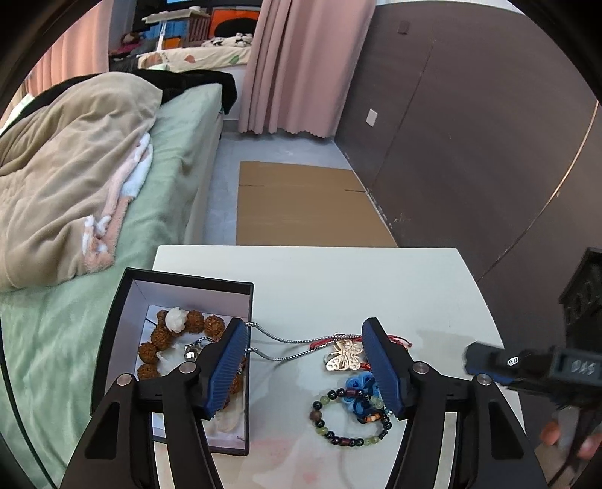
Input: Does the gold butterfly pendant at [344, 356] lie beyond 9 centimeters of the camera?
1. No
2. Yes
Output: 2.
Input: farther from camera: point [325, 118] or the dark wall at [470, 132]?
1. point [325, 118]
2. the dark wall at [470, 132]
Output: 1.
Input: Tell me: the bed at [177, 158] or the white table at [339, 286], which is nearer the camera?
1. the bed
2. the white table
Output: 2.
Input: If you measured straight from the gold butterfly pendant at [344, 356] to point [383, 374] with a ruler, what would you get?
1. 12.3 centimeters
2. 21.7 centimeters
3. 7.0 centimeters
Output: 1.
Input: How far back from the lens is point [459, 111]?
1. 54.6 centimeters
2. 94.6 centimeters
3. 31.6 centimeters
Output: 1.
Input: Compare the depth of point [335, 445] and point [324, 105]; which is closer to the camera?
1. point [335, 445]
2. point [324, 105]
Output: 1.
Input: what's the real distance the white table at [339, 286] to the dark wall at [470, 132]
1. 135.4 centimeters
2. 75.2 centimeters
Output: 2.
